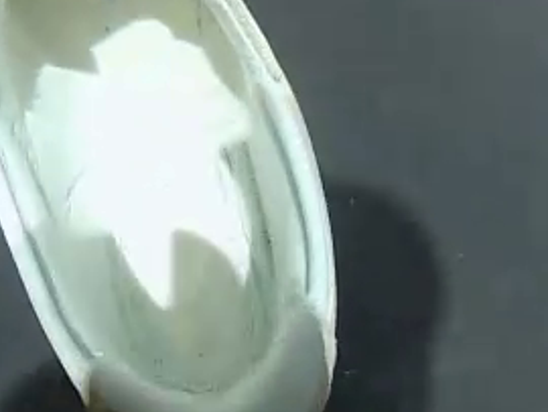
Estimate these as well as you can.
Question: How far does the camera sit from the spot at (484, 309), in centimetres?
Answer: 20.1 cm

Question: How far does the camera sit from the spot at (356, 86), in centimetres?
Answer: 21.1 cm

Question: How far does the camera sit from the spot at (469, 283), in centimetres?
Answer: 20.2 cm

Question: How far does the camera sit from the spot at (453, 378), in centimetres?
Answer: 19.1 cm

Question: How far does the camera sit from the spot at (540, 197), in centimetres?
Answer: 22.1 cm

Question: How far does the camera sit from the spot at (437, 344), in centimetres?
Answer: 19.3 cm

